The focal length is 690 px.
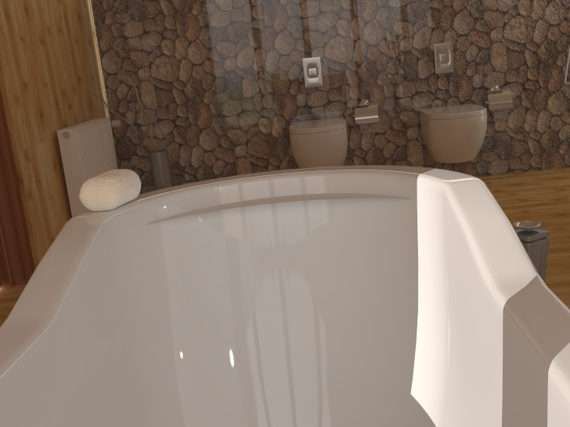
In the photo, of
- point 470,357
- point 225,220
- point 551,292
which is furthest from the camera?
point 225,220

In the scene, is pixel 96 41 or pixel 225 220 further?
pixel 96 41

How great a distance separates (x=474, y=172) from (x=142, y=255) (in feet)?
12.0

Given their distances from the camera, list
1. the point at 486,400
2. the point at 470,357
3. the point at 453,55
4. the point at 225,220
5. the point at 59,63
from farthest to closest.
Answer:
1. the point at 453,55
2. the point at 59,63
3. the point at 225,220
4. the point at 470,357
5. the point at 486,400

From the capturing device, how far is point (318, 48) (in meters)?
4.65

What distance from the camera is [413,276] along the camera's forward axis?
1.55 m

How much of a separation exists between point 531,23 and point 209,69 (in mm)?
2162

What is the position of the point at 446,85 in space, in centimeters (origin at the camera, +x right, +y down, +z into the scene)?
(109, -86, 467)

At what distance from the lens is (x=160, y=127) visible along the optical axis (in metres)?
4.82

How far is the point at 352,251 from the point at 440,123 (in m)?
2.80

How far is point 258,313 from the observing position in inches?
67.5

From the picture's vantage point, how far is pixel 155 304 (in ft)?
5.18

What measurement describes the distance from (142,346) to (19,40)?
253 centimetres

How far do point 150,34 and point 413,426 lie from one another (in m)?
3.77

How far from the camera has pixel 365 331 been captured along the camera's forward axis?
1.66 metres

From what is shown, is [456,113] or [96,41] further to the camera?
[96,41]

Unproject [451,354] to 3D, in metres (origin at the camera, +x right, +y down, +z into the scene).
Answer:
(0.33, 0.28, 1.39)

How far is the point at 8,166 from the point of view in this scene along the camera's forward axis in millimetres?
3328

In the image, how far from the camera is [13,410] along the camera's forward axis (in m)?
0.98

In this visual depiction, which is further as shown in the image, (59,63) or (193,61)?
(193,61)

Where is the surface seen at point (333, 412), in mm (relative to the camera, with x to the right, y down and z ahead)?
(114, 473, 1659)

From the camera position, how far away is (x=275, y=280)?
5.64ft

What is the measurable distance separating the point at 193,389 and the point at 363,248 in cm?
52
